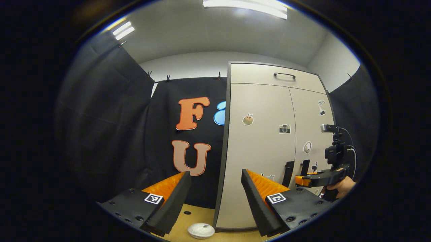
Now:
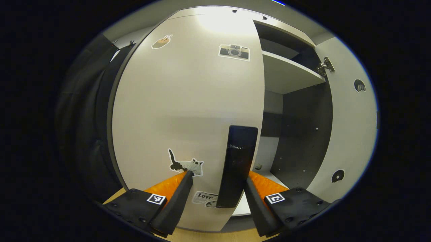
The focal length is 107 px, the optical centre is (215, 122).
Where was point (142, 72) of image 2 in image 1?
[246, 139]
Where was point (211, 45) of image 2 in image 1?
[276, 126]
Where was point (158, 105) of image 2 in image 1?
[259, 156]
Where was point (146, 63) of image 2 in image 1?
[247, 134]
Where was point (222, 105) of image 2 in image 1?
[282, 154]
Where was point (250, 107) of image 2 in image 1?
[290, 153]
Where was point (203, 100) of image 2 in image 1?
[276, 153]
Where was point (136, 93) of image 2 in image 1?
[246, 150]
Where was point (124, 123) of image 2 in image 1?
[238, 165]
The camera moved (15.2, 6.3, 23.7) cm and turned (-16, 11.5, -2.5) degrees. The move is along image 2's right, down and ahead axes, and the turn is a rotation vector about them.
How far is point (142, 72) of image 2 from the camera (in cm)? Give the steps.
Match in image 1: (246, 139)
Lens distortion: too large to triangulate
Estimated depth ≈ 12.9 cm
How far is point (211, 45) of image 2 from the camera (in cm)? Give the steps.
Match in image 1: (276, 126)
Lens distortion: too large to triangulate
Estimated depth ≈ 12.9 cm
